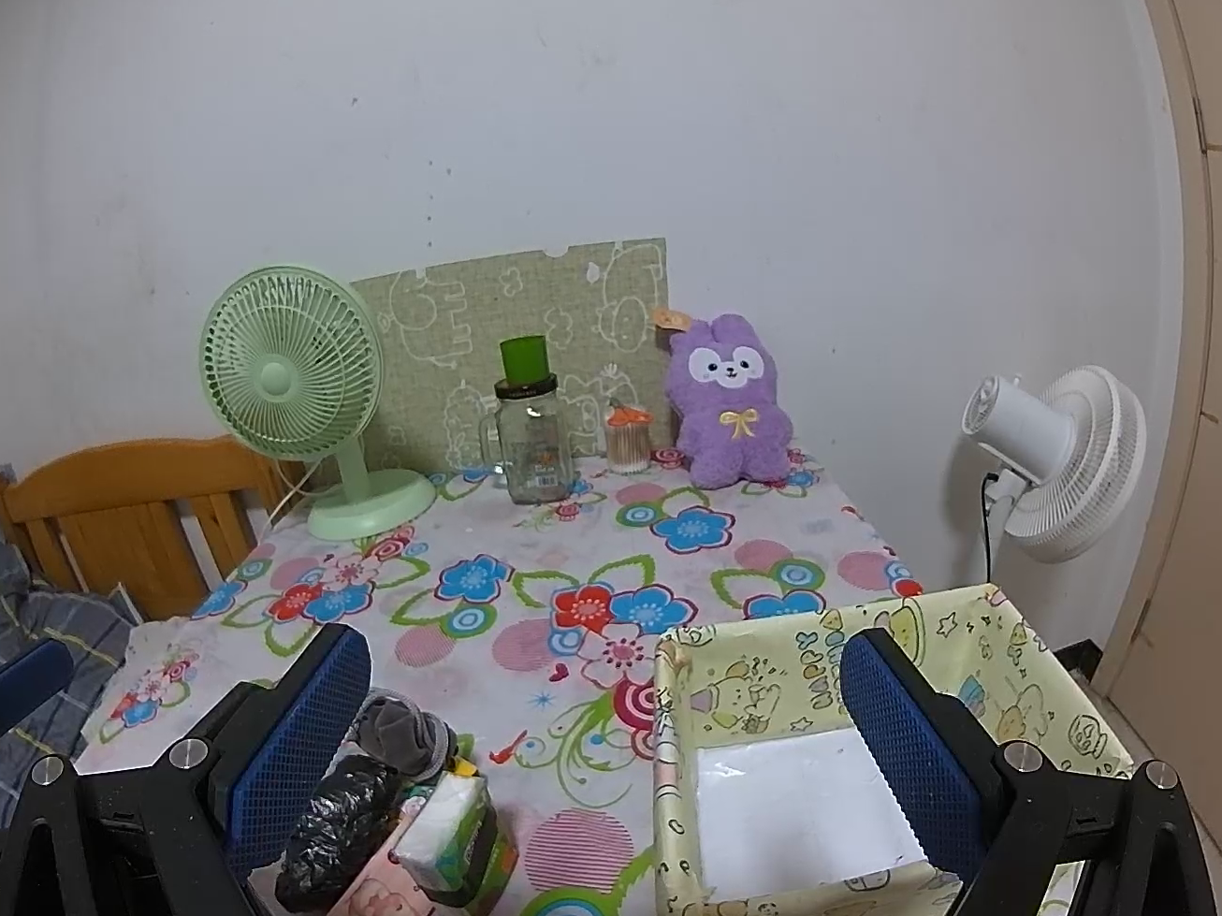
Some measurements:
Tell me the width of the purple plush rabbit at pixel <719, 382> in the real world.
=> I'd say 0.119 m.
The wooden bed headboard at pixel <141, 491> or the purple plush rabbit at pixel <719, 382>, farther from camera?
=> Probably the wooden bed headboard.
